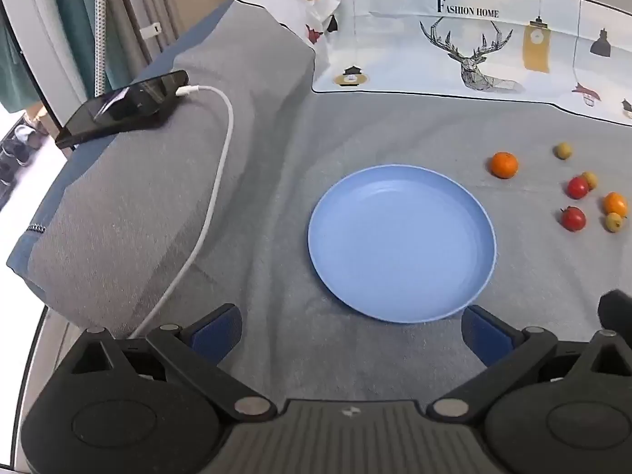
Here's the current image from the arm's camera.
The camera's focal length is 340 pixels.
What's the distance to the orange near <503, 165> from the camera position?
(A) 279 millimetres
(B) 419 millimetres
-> (B) 419 millimetres
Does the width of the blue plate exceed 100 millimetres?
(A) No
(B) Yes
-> (B) Yes
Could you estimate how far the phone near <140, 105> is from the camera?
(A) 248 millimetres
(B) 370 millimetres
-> (A) 248 millimetres
